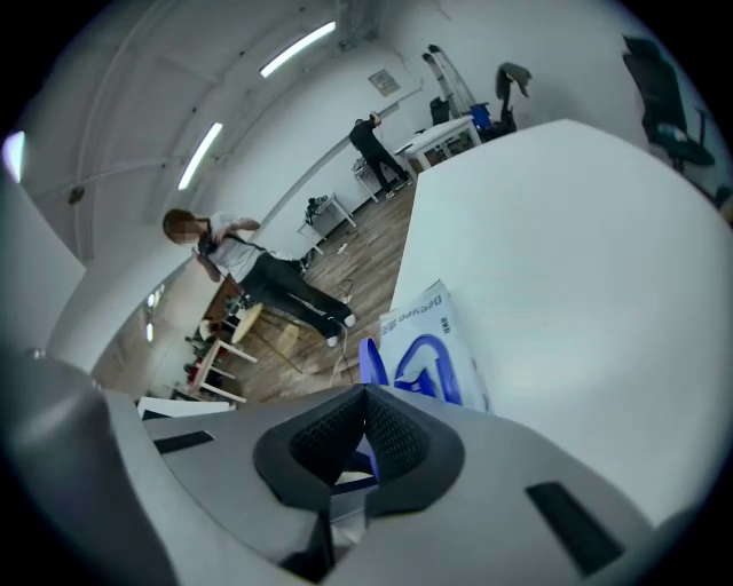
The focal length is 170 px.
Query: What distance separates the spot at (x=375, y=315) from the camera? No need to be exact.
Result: Estimated at 150 cm.
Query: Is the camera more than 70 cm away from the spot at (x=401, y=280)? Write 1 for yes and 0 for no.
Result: 0
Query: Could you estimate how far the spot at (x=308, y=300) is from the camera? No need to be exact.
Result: It's about 140 cm away.
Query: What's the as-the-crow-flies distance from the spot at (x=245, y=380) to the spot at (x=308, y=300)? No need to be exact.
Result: That's roughly 249 cm.
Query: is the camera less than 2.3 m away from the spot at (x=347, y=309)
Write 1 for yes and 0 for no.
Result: 1
